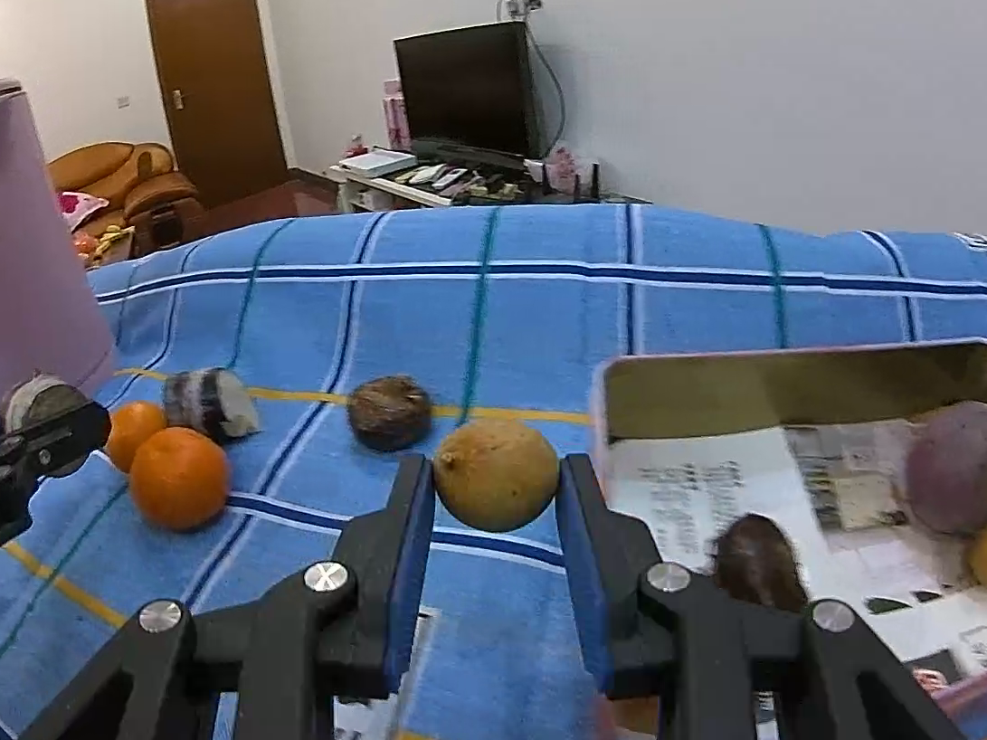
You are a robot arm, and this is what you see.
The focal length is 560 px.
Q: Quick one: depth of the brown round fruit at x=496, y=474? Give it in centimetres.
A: Roughly 11.0 centimetres
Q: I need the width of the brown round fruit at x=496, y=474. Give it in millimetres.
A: Roughly 26 millimetres
